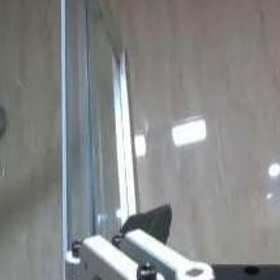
Prompt: How far from the camera would you say pixel [152, 200] is in m?
Response: It's roughly 1.32 metres from the lens.

Prompt: How far from the camera would you say pixel [168, 167] is in m?
Response: It's roughly 1.34 metres from the lens.

Prompt: How far from the camera would you say pixel [52, 26] is in m?
Response: It's roughly 1.59 metres from the lens.

Prompt: How far from the camera would you say pixel [43, 90] is in m?
Response: It's roughly 1.52 metres from the lens.

Prompt: How far from the camera would you say pixel [5, 177] is in m?
Response: It's roughly 1.44 metres from the lens.

Prompt: How far from the camera would you say pixel [20, 150] is in m?
Response: It's roughly 1.46 metres from the lens.

